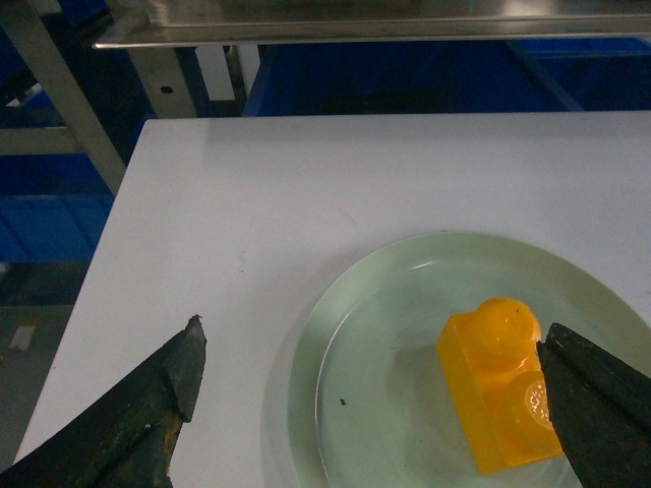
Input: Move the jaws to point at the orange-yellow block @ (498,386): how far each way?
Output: 5.4 cm right, 5.4 cm down
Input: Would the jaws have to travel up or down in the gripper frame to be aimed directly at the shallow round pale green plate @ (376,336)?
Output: down
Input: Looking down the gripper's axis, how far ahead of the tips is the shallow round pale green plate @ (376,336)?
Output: 9.3 cm
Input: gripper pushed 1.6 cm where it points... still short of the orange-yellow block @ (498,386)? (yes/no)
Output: yes
